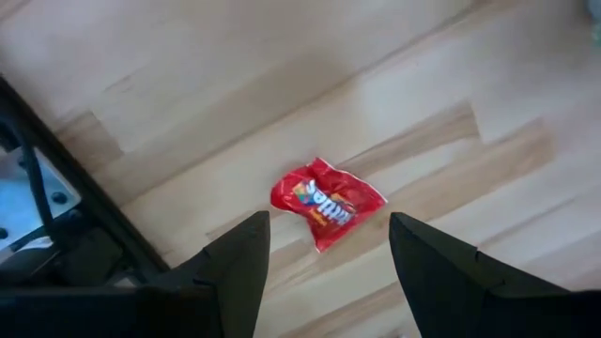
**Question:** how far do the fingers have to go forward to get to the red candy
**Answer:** 10.7 centimetres.

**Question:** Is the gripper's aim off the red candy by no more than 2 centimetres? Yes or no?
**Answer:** No.

